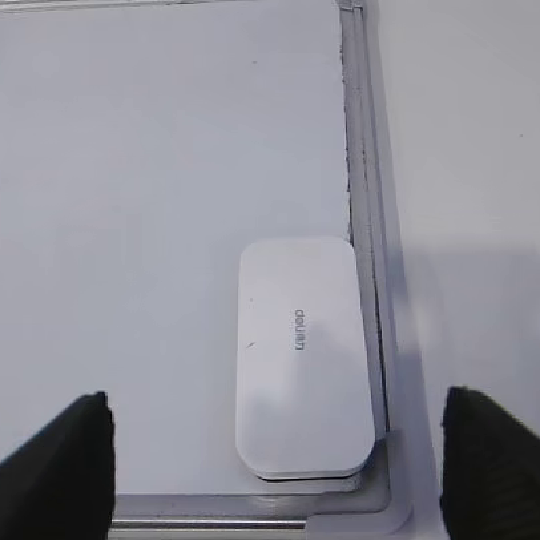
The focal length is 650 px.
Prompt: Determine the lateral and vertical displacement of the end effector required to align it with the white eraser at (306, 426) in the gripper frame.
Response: 0.7 inches right / 4.0 inches down

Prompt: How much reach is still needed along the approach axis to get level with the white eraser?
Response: Approx. 5.6 inches

